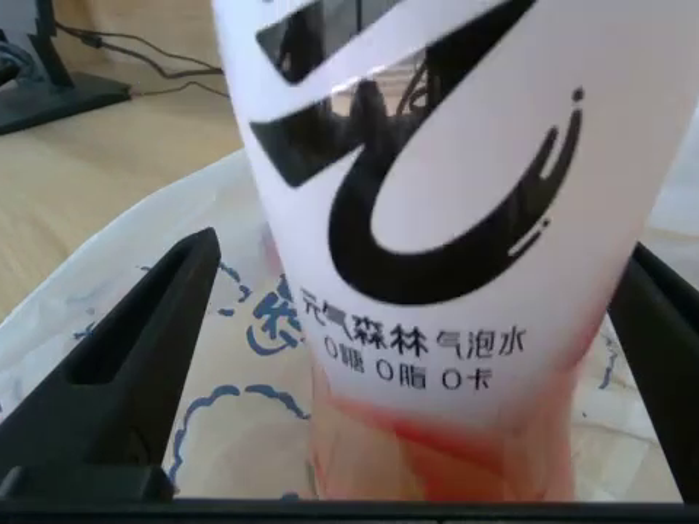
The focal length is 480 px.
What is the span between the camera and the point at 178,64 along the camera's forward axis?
2.457ft

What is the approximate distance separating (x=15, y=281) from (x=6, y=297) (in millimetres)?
17

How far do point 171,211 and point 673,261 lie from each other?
0.195 m

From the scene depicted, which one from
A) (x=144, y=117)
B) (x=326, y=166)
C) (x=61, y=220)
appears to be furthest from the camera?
(x=144, y=117)

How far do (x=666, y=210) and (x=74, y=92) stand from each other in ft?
2.302

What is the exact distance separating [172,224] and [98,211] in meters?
0.241

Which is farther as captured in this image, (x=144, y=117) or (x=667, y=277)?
(x=144, y=117)

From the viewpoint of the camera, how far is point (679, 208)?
192 mm

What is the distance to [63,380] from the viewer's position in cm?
7.6

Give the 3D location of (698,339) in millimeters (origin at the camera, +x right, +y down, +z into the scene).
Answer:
(61, 14, 80)

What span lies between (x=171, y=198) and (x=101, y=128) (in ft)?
1.480

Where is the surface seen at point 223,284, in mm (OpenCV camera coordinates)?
(-40, 7, 156)

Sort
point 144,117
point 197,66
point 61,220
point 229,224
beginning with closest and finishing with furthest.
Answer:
point 229,224 → point 61,220 → point 144,117 → point 197,66

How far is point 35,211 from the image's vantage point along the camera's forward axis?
0.371 metres

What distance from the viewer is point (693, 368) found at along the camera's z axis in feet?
0.257

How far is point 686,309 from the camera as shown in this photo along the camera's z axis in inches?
3.48

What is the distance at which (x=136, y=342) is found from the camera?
8.7cm

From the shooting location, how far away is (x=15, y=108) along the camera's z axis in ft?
2.022

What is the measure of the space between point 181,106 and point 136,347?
542 millimetres

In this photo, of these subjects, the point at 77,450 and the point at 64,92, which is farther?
the point at 64,92

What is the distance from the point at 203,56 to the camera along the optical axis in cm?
71.0

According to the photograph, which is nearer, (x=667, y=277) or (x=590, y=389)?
(x=667, y=277)

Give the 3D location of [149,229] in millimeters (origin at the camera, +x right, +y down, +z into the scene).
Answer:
(-61, -10, 149)
